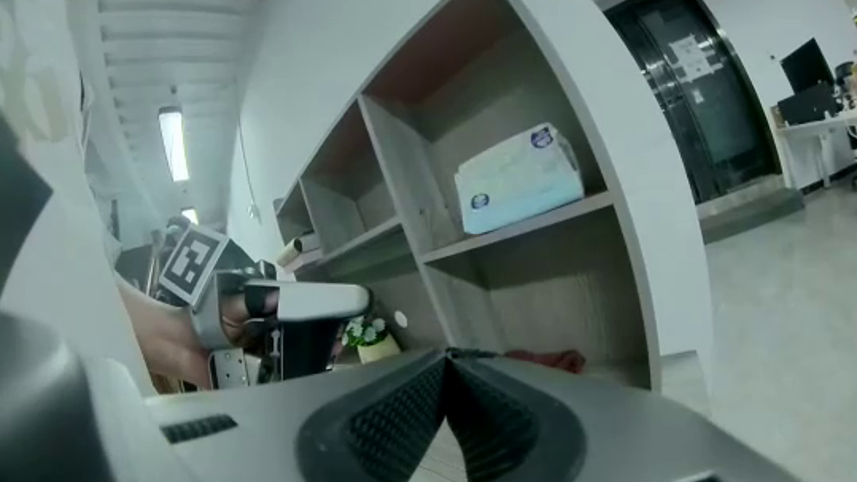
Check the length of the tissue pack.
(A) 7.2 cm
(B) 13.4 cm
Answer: (B)
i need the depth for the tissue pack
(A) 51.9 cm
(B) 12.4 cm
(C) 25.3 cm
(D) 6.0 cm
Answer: (C)
